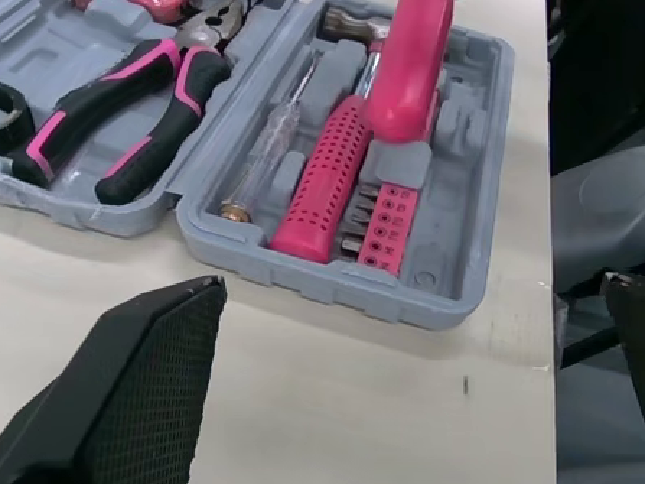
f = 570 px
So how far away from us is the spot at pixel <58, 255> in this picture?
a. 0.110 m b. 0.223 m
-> b
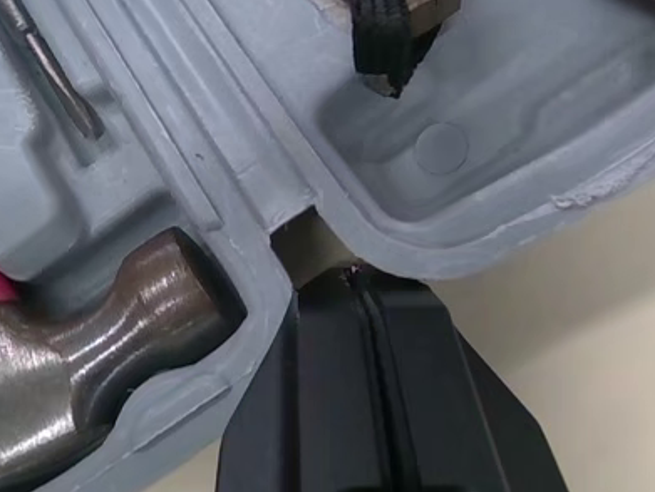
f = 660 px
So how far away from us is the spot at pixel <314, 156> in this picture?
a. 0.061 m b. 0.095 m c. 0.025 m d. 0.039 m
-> b
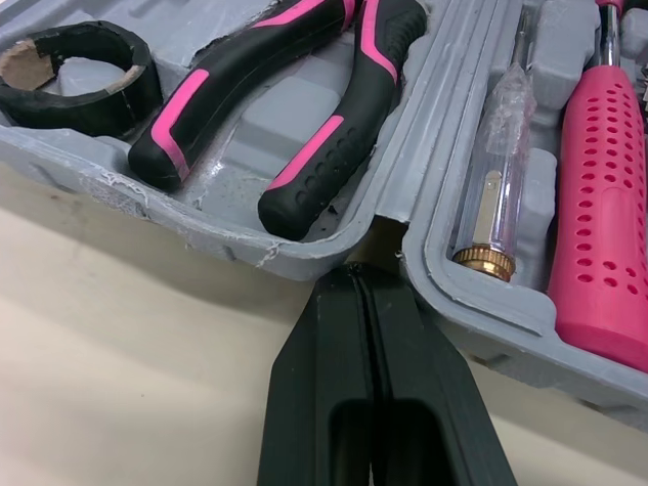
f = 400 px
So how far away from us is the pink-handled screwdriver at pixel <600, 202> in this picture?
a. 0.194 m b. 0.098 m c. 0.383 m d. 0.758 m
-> b
